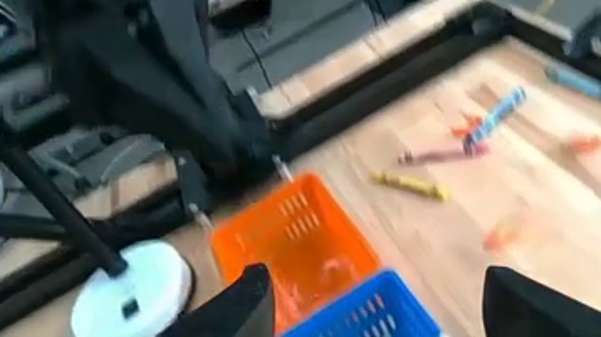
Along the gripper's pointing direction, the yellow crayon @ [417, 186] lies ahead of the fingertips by 0.395 metres.
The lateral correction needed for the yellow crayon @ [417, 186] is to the right.
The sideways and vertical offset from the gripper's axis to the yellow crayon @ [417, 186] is 0.066 metres right and 0.119 metres down.
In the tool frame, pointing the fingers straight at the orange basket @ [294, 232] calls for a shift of 0.052 metres left and 0.165 metres down.
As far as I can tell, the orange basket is 0.534 metres from the camera.
